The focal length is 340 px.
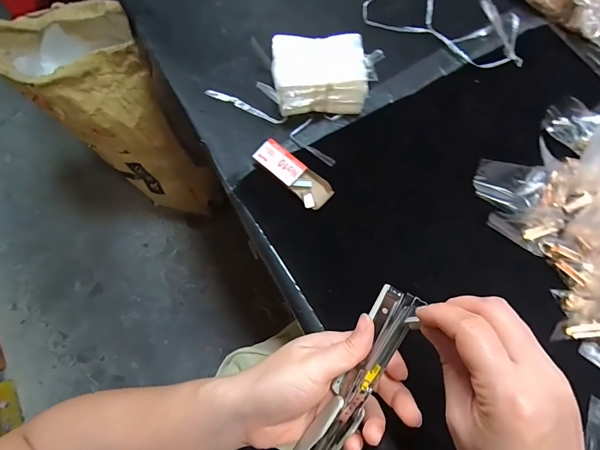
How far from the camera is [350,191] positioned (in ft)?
1.149

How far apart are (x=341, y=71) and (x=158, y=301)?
92.3 cm

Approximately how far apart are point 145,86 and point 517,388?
723mm

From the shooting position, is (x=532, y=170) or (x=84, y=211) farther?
(x=84, y=211)

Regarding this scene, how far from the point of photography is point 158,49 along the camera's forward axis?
16.74 inches

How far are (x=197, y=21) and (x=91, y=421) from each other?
1.420 ft

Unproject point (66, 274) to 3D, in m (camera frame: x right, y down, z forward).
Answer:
(-0.679, 0.146, 1.061)

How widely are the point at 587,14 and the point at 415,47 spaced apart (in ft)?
0.695

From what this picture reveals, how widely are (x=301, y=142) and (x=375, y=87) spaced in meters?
0.111

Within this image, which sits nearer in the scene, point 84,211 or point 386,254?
point 386,254

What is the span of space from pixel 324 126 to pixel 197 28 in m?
0.204

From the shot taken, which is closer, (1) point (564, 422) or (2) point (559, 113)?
(1) point (564, 422)

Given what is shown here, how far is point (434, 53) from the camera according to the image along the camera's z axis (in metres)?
0.413

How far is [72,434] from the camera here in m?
0.280

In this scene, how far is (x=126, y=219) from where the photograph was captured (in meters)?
1.092

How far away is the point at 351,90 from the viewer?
0.362 meters

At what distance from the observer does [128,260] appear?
3.523ft

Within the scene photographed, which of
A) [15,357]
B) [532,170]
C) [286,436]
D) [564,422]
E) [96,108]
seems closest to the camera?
[564,422]

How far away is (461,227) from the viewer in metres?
0.351

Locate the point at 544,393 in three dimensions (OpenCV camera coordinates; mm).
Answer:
(118, 81, 158)

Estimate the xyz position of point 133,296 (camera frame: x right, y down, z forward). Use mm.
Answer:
(-488, 212, 1057)

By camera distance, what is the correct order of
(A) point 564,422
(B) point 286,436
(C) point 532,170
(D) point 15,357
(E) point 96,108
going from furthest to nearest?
(D) point 15,357 > (E) point 96,108 > (C) point 532,170 > (B) point 286,436 > (A) point 564,422

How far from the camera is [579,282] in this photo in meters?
0.318
